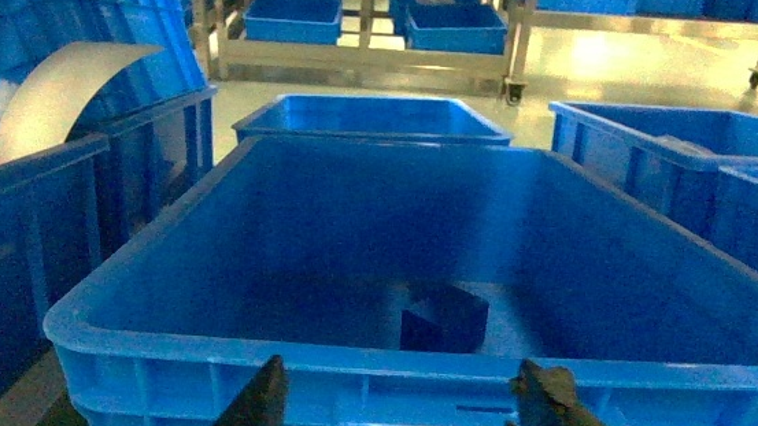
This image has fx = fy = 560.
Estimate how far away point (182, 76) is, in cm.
84.8
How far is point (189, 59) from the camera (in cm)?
90.3
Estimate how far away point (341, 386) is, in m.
0.19
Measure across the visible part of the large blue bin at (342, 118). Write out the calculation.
True span: about 32.6 cm
Edges: (246, 117), (490, 121)
Span in the image = sqrt((490 - 246)^2 + (121 - 117)^2) = 244 px
